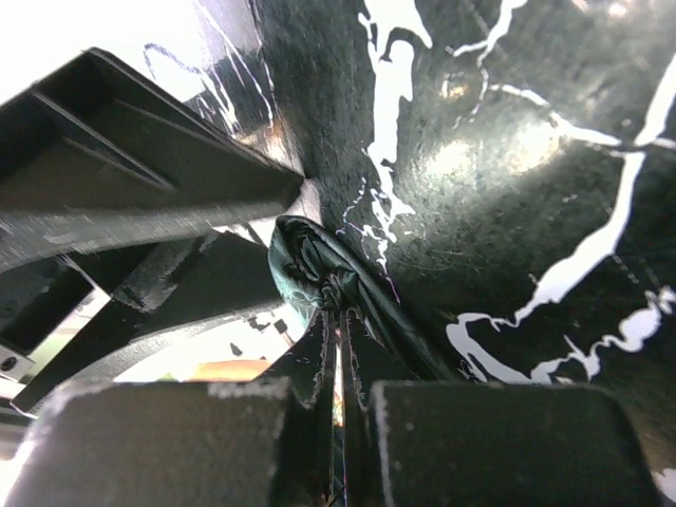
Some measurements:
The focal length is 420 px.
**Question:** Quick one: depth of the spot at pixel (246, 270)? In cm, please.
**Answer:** about 17.2cm

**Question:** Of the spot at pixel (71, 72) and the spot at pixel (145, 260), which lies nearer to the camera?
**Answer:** the spot at pixel (71, 72)

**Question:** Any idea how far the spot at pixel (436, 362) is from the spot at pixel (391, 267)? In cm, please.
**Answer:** about 3.0cm

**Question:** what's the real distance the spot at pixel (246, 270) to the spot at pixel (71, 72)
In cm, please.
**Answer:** about 8.9cm

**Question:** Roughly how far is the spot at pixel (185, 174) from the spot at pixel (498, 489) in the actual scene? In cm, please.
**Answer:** about 11.3cm

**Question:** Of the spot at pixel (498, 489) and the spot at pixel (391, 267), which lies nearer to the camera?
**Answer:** the spot at pixel (498, 489)

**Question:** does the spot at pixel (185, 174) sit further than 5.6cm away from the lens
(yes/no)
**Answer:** yes

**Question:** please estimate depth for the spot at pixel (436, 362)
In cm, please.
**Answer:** about 11.4cm

